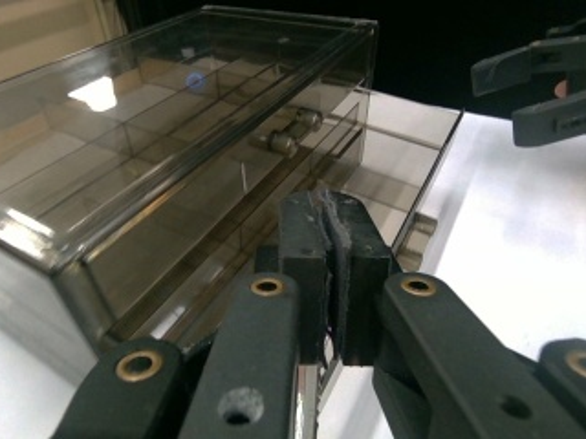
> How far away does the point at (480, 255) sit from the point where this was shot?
24.7 centimeters
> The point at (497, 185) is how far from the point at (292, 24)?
18.9 centimeters
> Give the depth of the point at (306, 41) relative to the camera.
25.5 centimeters
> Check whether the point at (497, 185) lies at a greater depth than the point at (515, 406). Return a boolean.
True
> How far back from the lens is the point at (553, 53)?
28.6 centimeters
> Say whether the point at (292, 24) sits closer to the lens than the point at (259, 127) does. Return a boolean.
False
